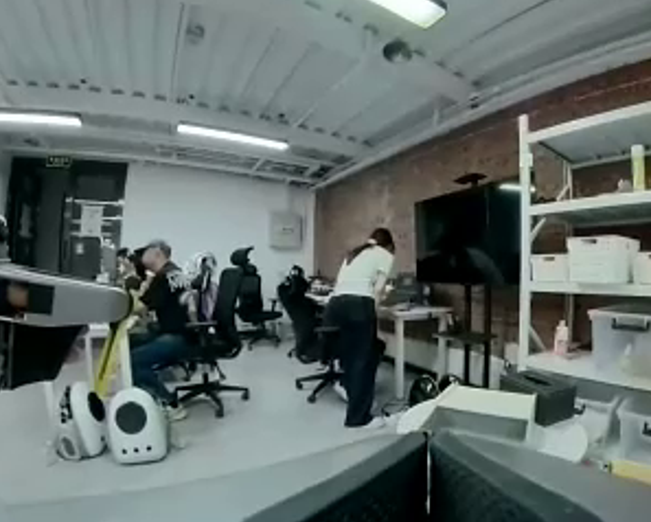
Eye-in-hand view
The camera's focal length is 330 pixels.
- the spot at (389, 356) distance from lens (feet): 12.1
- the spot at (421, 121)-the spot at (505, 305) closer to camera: spot at (505, 305)
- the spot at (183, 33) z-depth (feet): 8.1
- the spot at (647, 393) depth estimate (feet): 3.1
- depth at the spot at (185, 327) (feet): 7.8
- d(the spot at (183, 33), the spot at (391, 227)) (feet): 9.2
